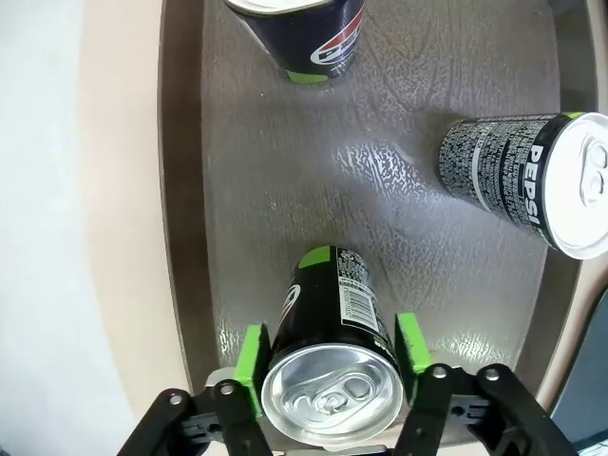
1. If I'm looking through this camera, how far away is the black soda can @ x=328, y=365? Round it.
0.11 m.
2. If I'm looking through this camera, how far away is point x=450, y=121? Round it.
0.19 m.
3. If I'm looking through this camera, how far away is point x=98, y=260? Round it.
0.24 m.
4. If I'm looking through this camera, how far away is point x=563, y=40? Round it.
0.17 m.
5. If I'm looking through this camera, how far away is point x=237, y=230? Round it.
0.22 m.
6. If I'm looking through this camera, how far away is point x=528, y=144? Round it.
0.10 m.
